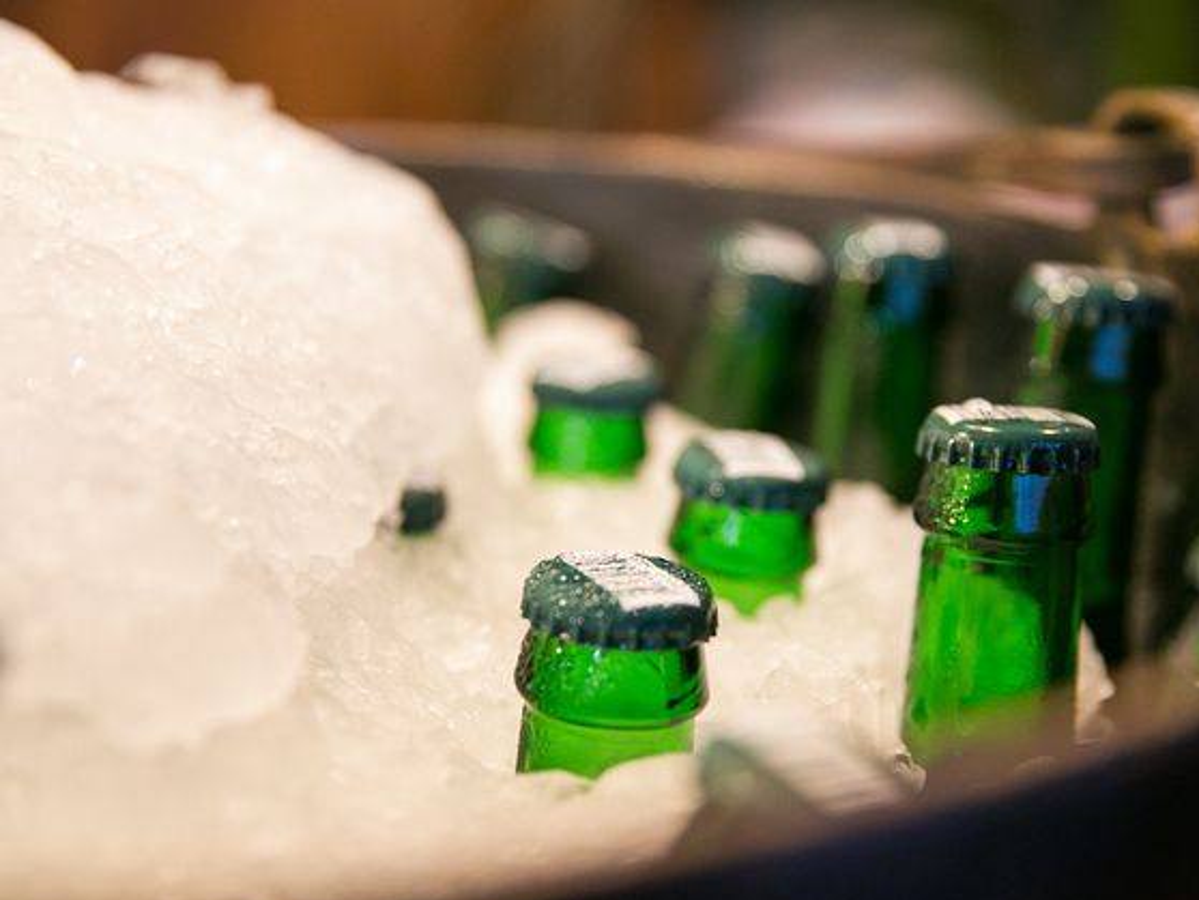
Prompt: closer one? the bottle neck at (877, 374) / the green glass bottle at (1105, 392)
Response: The green glass bottle

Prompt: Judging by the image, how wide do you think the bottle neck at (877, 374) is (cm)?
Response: 2.8 cm

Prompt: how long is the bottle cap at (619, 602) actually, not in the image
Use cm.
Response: 3.1 cm

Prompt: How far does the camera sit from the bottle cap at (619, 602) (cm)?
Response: 36.1 cm

